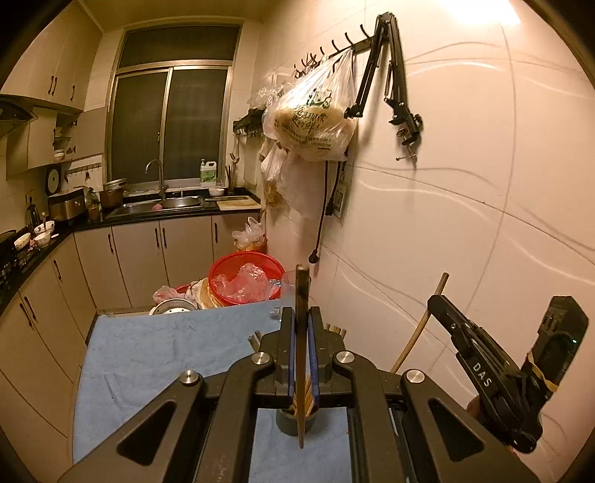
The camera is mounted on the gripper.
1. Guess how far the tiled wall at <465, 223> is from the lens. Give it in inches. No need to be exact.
The tiled wall at <465, 223> sits about 13 inches away.
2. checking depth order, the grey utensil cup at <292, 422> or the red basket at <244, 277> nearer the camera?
the grey utensil cup
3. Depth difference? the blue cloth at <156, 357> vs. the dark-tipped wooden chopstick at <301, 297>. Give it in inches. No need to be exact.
13 inches more distance.
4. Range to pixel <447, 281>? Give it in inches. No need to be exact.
Depth: 15 inches.
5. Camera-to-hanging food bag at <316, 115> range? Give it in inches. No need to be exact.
Around 20 inches.
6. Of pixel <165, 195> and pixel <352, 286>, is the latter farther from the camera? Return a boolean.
false
